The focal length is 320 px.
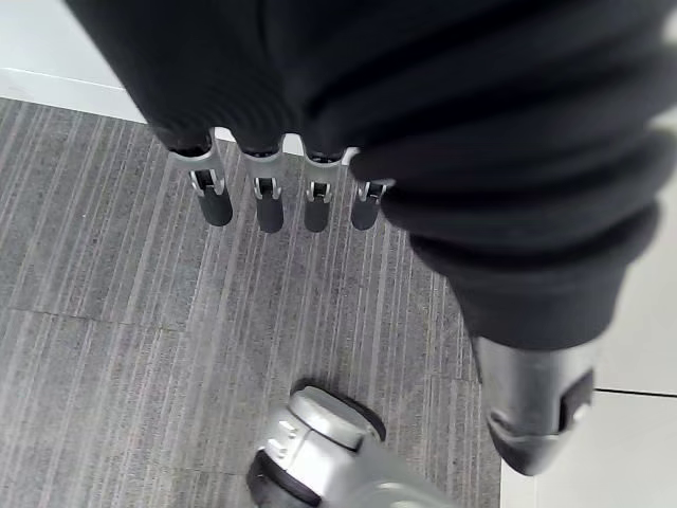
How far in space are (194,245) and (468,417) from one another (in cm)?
61.4

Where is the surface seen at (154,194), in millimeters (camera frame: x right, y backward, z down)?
(-367, -608, -129)

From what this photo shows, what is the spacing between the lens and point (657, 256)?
383 millimetres

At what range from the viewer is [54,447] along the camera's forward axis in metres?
0.496

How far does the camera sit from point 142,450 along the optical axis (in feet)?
1.692

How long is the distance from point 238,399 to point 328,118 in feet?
1.929

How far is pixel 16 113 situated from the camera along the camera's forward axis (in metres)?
0.597

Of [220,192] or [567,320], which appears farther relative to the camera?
[220,192]

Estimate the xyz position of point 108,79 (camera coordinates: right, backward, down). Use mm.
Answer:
(-424, -563, -322)

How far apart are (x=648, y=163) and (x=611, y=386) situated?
498mm

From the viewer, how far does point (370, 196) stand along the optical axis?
0.535ft

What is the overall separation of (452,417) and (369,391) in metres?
0.168

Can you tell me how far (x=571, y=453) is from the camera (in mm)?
451

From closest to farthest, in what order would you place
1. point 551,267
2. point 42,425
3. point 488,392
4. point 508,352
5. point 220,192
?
point 551,267, point 508,352, point 488,392, point 220,192, point 42,425

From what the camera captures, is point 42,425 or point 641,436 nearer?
point 641,436

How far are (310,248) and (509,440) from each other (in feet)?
1.734

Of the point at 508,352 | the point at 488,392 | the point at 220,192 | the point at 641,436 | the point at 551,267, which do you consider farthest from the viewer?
the point at 641,436

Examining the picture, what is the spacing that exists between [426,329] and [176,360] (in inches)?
18.24

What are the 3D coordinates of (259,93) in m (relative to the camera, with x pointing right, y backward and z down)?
(-0.020, -0.072, -0.038)

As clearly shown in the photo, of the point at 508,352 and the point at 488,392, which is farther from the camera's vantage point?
the point at 488,392

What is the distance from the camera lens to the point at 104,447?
0.508 metres

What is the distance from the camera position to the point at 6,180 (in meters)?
0.568

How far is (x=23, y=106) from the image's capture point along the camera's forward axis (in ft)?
1.978
